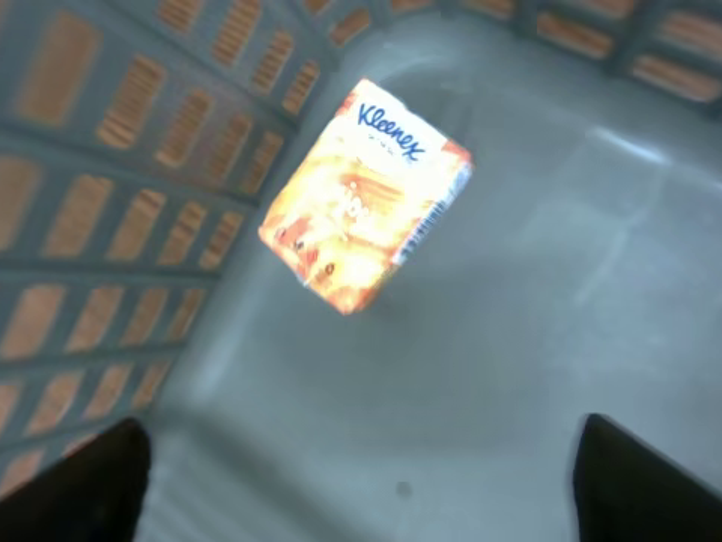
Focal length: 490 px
Q: Say how far the point at column 620, row 443 is from the point at column 155, row 393. Give it in cm.
A: 20 cm
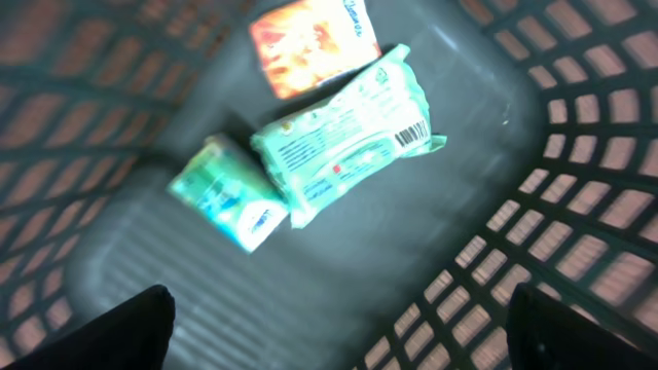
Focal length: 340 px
Q: Say how far the point at column 469, row 34 is from the point at column 333, row 96. Give it in cm.
A: 11 cm
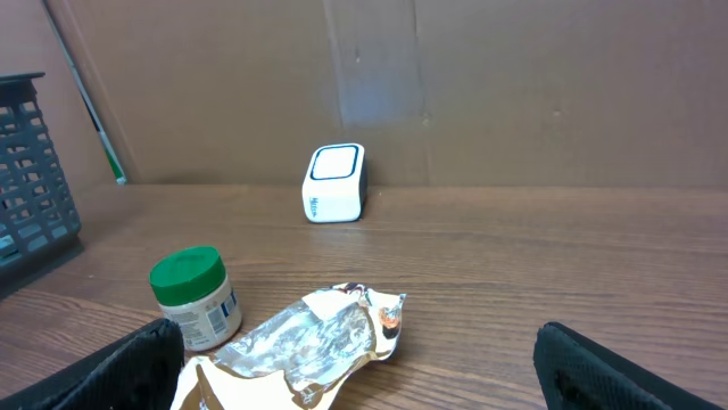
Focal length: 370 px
Q: Say how far the point at column 137, row 55 is from the point at column 676, row 67. Give it in cm.
A: 95 cm
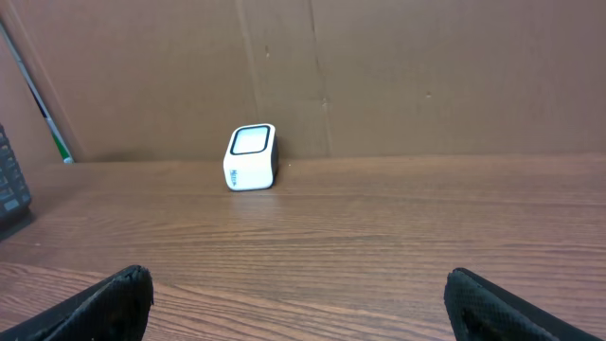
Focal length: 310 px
Q: Say how far the point at column 122, row 116 is from the point at column 526, row 147. Give it in cm.
A: 91 cm
